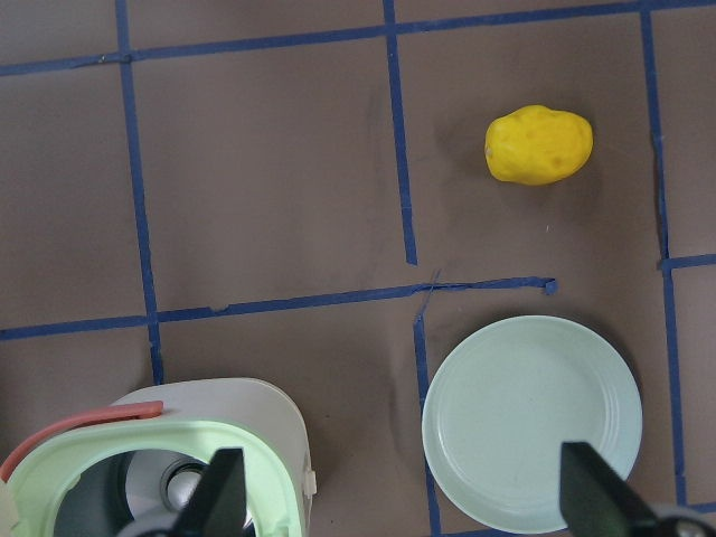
How far is point (x=498, y=333) from where the picture was taken? Answer in a sentence. -> It's 18.5 inches away.
What's the distance from my viewpoint to point (x=399, y=279)? Answer in a sentence. -> It's roughly 18.9 inches from the lens.
What's the distance to point (x=20, y=341) from the camera position? Answer in a sentence. -> Point (x=20, y=341) sits about 18.8 inches away.
I'm wondering how far point (x=92, y=19) is from point (x=20, y=341). Tell me briefly. -> approx 11.9 inches
In the actual world, point (x=498, y=333) is how far from point (x=171, y=39)? Tell me briefly. -> Looks like 15.7 inches.
Estimate the distance from the camera to point (x=662, y=71). Tell me briefly. -> 18.8 inches.
Tell me the distance from the viewpoint to point (x=92, y=19). Tell me briefly. -> Roughly 18.4 inches.
Kindly provide the distance between point (x=399, y=279) and point (x=564, y=368). Answer in a sentence. -> That's roughly 6.8 inches.
